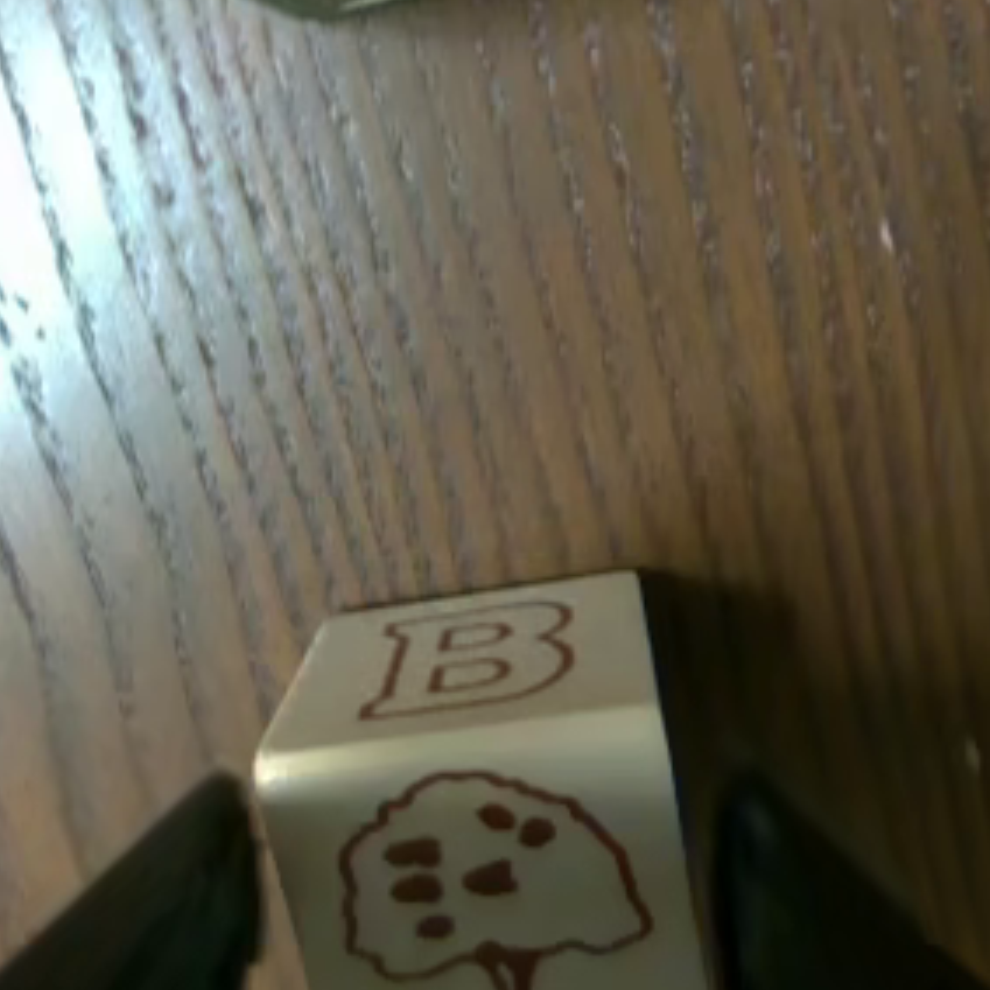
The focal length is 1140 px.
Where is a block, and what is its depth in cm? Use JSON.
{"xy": [460, 764], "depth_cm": 8.0}
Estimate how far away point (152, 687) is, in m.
0.113
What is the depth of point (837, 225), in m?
0.097
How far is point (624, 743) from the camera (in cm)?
7.9
